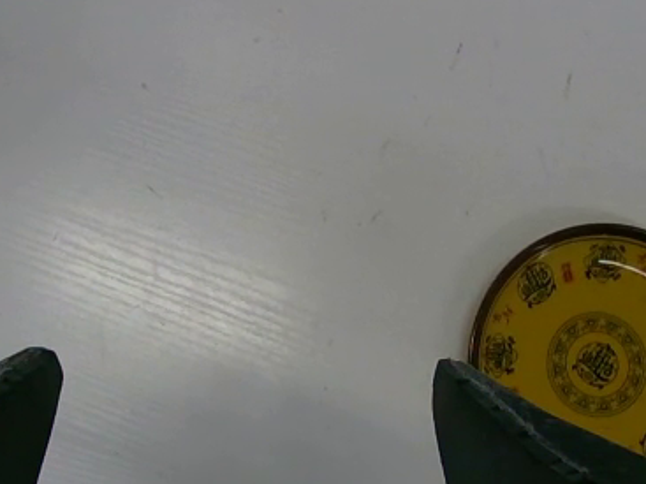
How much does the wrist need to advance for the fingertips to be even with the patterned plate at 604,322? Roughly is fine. 14 cm
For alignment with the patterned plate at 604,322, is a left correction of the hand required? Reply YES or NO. NO
